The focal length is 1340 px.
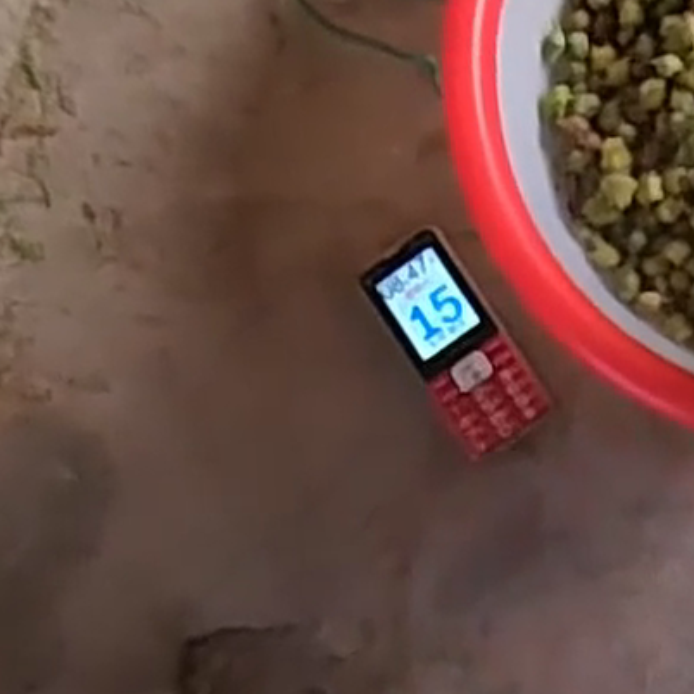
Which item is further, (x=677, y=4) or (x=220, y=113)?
(x=220, y=113)

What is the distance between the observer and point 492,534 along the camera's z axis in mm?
714

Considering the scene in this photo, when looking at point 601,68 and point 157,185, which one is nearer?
point 601,68

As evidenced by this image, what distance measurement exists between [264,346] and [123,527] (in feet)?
0.423

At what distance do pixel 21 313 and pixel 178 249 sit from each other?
3.87 inches

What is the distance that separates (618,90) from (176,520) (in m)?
0.337

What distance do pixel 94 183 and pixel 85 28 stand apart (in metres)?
0.089

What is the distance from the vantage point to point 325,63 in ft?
2.542

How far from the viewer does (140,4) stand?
797 millimetres

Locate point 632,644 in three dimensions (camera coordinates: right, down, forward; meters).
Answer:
(0.150, 0.157, 0.689)

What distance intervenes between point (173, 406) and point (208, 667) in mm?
147

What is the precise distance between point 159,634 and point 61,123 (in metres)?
0.298

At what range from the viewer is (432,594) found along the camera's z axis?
72.2 cm

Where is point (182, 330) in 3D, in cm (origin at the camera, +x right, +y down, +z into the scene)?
(-9.2, -0.9, 77.4)

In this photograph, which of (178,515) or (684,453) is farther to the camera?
(178,515)

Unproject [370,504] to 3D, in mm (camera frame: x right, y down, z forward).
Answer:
(13, 87, 740)

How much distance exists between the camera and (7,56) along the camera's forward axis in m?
0.807

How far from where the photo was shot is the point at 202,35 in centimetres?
78.8

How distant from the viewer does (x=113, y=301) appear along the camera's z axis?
783mm

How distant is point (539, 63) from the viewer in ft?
2.269

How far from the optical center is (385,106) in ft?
2.511
